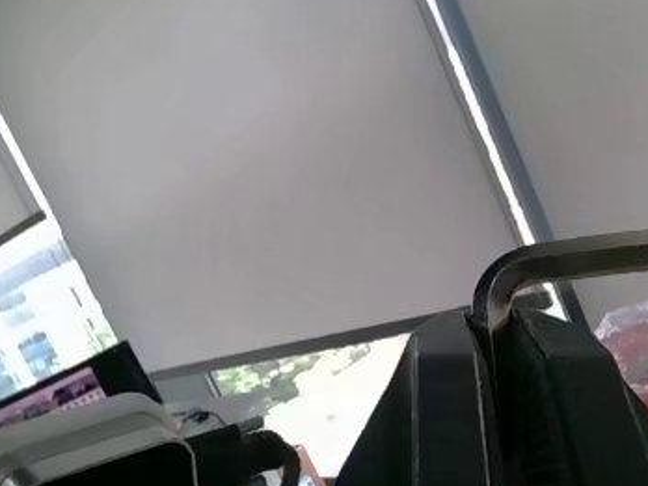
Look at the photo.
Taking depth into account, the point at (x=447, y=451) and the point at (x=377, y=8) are 1.047 m apart.
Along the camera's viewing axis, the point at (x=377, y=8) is 1.050 m out.
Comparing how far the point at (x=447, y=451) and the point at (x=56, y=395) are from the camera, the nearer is the point at (x=447, y=451).
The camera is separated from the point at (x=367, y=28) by 1.071 m.
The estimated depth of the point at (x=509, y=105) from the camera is 0.953 m.
